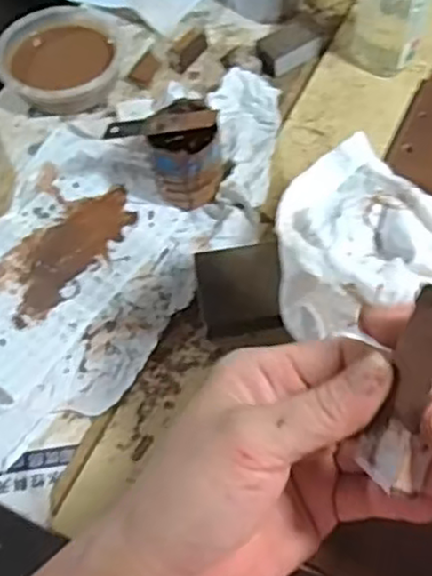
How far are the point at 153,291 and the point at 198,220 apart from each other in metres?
0.08

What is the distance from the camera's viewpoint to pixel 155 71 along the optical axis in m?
0.74

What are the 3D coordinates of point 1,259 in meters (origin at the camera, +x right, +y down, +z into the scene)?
(-0.189, -0.026, 0.632)

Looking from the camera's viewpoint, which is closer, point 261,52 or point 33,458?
point 33,458

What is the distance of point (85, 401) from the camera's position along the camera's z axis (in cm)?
56.6

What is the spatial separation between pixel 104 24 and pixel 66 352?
390 mm

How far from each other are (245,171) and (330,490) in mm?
420

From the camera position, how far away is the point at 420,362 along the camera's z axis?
0.23m

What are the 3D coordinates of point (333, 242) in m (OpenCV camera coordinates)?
(0.066, -0.026, 0.386)

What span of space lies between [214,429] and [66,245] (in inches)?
16.79

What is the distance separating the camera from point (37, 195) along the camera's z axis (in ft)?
2.19

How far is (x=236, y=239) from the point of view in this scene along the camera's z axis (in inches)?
24.32

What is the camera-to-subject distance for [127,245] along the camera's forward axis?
64.0cm

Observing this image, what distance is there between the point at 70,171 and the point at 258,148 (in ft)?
0.60

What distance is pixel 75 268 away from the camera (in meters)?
0.63

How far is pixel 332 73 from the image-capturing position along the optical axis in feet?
2.37

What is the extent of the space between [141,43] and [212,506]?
25.39 inches

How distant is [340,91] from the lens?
71.1cm

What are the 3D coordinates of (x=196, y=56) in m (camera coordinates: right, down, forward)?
(-0.021, -0.250, 0.753)
